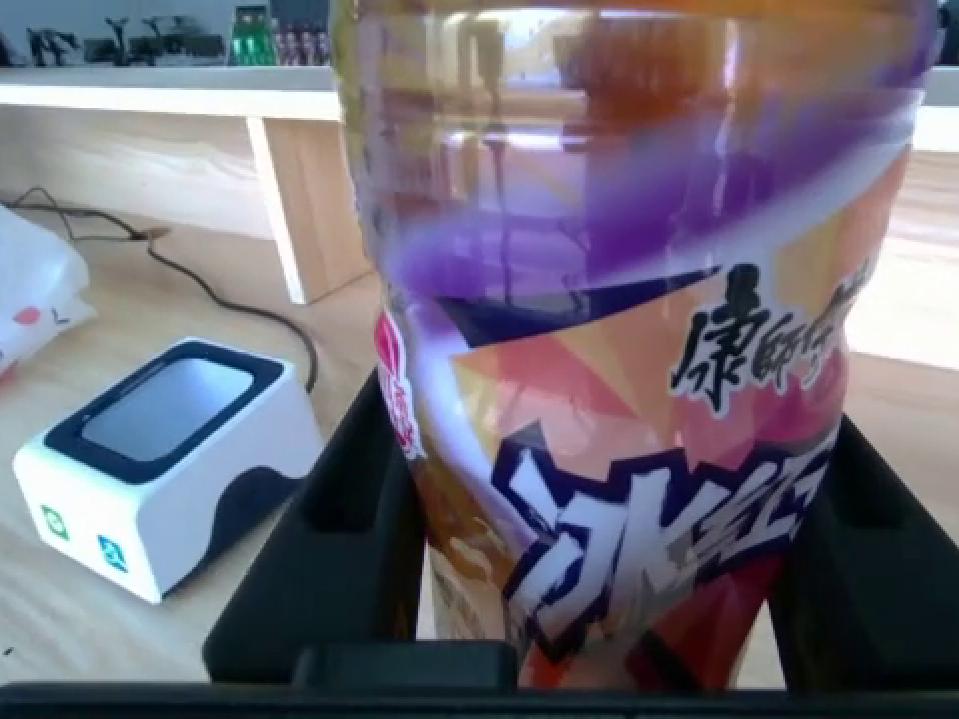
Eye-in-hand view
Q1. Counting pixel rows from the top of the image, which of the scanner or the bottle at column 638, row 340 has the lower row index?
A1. the bottle

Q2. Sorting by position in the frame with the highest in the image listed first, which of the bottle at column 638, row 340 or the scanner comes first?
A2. the bottle

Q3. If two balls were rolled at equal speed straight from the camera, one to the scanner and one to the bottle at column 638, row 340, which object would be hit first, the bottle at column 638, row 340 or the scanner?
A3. the bottle

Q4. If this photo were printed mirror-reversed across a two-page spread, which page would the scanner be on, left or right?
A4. right

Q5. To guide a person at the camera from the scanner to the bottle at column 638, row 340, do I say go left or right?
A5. right

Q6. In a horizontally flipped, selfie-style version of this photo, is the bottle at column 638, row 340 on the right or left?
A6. left

